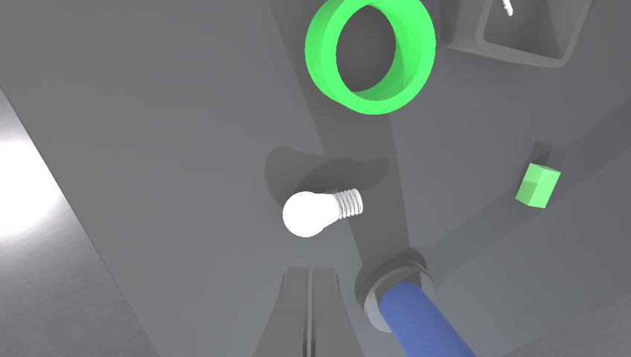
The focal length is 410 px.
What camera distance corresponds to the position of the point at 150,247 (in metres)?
0.37

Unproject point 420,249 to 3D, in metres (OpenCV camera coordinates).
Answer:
(0.122, 0.082, 0.471)

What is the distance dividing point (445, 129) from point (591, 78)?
0.19 meters

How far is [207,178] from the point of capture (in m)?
0.37

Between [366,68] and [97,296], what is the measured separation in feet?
3.85

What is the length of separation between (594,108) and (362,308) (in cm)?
35.5

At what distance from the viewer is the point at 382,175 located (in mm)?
421

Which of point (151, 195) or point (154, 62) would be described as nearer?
point (154, 62)

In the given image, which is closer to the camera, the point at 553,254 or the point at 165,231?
the point at 165,231

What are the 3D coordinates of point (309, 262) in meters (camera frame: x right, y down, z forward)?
(-0.006, 0.089, 0.432)

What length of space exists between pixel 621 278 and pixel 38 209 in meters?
1.28

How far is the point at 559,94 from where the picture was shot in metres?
0.45

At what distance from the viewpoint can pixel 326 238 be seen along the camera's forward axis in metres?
0.43

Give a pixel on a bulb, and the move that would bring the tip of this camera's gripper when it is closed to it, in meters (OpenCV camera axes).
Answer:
(319, 210), offset (0.005, 0.000, 0.268)

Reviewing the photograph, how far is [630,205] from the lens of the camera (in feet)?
1.81

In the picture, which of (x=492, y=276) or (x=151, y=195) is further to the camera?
(x=492, y=276)

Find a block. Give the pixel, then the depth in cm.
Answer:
(537, 185), 46.0 cm

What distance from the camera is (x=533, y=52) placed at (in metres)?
0.40

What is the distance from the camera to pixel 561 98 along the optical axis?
45.4cm
